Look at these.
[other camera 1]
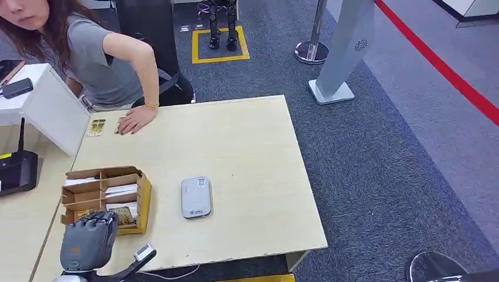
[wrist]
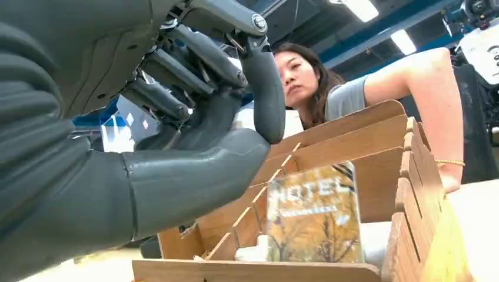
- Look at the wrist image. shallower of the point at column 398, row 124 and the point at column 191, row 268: point at column 191, row 268
